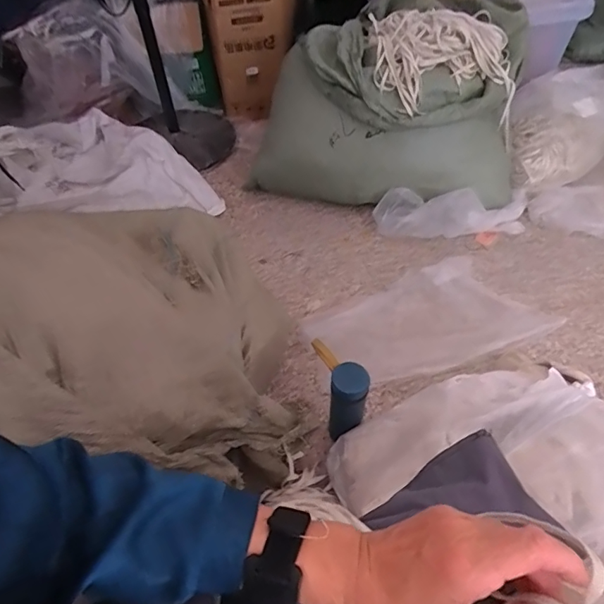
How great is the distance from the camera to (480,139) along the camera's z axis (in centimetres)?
112.4

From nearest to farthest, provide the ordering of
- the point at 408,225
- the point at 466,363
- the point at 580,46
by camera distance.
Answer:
the point at 466,363, the point at 408,225, the point at 580,46

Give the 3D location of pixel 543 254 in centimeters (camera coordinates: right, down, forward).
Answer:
(61.5, -12.0, 118.8)

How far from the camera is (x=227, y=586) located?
0.286m

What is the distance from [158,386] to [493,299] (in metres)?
0.780

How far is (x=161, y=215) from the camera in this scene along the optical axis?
802 mm

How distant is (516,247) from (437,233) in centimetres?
21.3

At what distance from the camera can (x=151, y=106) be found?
4.854ft

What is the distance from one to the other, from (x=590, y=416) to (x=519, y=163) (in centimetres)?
76.4

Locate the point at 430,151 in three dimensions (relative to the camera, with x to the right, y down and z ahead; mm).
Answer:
(307, -357, 1117)

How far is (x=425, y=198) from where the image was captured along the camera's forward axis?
47.71 inches

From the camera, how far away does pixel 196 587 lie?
285 millimetres

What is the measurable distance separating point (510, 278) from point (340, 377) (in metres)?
0.608

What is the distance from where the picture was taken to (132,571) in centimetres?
28.3

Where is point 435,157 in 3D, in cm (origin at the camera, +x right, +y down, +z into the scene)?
(32.0, -34.7, 112.6)

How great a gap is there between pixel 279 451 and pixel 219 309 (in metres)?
0.246

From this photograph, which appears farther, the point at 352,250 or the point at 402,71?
the point at 352,250

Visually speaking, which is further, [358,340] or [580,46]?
[580,46]

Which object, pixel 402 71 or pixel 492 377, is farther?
pixel 402 71

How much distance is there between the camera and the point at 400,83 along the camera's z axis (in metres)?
1.045

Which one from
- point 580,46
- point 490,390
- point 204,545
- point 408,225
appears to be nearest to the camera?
point 204,545

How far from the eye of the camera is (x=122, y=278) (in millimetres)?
634

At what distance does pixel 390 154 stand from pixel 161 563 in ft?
3.421
